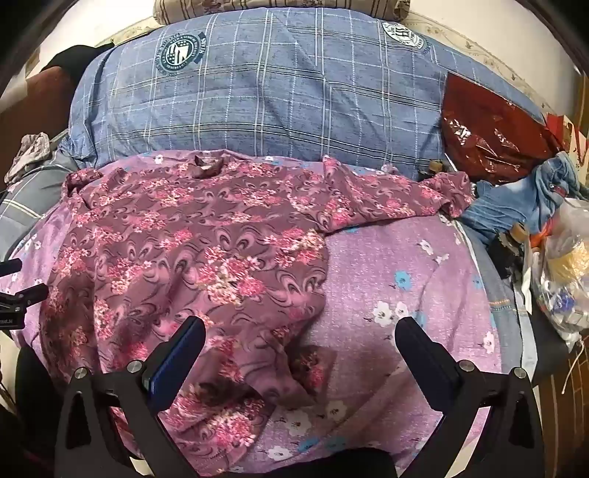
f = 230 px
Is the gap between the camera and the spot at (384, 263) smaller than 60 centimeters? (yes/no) yes
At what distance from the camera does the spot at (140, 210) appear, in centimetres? 29.7 centimeters
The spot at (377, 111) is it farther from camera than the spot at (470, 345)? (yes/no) yes
